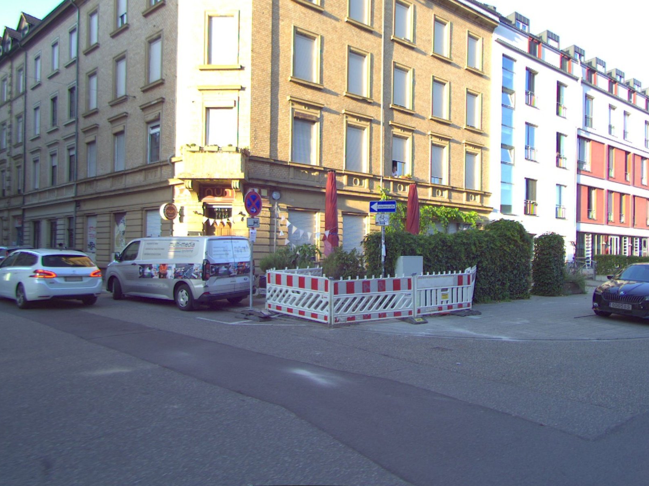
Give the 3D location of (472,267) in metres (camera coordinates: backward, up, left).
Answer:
(-12.13, -0.70, -4.38)

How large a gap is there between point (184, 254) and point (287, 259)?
3431mm

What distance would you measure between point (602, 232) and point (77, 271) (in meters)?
37.9

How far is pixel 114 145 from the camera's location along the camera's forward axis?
19.6 m

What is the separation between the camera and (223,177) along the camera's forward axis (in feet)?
48.8

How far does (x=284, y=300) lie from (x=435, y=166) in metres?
16.0

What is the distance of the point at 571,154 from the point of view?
30.8m

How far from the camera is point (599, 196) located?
1323 inches

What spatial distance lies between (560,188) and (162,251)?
29586 mm

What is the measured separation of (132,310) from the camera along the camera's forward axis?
9.59 m

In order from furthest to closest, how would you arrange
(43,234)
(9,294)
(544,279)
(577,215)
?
(577,215), (43,234), (544,279), (9,294)

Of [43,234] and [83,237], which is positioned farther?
[43,234]

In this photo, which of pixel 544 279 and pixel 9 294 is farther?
pixel 544 279

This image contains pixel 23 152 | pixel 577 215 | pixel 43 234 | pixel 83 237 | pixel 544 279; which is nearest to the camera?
pixel 544 279

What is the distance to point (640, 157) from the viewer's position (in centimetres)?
3855

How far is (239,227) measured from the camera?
52.2ft

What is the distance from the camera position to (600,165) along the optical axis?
110ft

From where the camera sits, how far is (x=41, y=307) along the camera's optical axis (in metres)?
9.37

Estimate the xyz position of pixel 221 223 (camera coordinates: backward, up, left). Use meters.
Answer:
(-16.25, 0.77, 4.25)

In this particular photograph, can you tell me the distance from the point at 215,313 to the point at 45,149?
2239 centimetres

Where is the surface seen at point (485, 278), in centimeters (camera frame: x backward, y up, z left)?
(-1325, -112, -521)

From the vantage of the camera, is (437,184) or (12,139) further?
(12,139)

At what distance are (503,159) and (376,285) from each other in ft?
68.5
